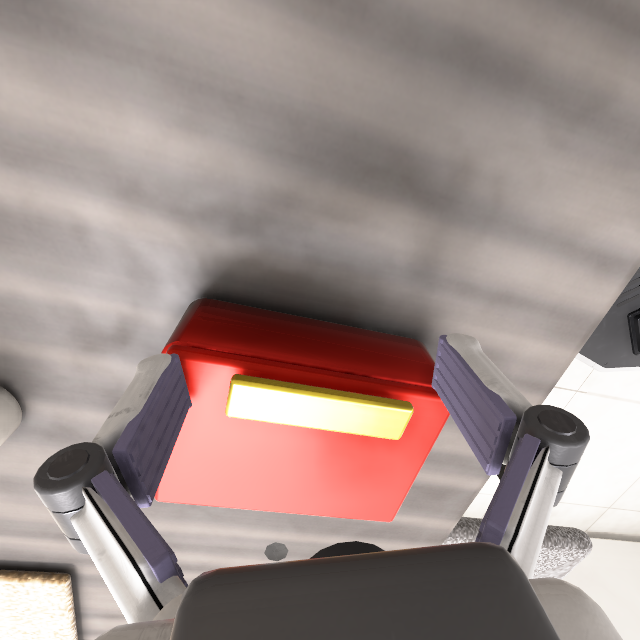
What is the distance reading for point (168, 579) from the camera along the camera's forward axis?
0.068 meters

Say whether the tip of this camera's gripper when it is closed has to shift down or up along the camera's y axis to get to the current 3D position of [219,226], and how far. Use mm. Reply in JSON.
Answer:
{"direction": "up", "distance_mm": 62}

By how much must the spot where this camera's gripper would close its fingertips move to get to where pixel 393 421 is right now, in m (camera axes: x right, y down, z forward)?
(0.032, 0.021, 0.002)

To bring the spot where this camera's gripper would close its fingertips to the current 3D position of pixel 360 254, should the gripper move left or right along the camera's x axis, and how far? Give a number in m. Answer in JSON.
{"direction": "right", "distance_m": 0.023}

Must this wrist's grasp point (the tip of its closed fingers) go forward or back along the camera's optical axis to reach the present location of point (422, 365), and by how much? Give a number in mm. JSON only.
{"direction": "forward", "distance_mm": 31}

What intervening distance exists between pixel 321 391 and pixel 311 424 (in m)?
0.015

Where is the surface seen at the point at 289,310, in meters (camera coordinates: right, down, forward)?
(-0.016, -0.005, 0.181)

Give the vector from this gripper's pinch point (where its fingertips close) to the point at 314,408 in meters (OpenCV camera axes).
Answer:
(0.001, 0.014, -0.004)

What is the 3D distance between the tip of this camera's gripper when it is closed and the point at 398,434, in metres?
0.045

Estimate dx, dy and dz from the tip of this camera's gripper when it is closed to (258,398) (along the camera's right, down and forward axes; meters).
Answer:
(-0.020, 0.010, -0.008)

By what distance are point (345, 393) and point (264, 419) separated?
0.106 feet

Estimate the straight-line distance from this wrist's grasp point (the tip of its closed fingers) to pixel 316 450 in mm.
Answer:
46

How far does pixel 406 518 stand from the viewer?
27.6cm

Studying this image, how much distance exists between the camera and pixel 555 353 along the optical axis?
0.682 ft

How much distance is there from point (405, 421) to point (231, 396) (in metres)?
0.068

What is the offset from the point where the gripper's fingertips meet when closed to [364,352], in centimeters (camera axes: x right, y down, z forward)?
(2.4, -0.4, 2.7)

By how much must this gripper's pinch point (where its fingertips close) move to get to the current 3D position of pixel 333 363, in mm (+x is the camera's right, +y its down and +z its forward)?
(9, -1, 12)

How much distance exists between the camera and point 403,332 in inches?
7.59

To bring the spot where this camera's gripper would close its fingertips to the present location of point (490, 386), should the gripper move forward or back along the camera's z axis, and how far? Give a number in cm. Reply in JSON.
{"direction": "back", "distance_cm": 3.1}

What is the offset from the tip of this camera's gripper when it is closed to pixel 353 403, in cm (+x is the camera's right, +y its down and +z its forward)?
(1.6, 1.3, -0.3)
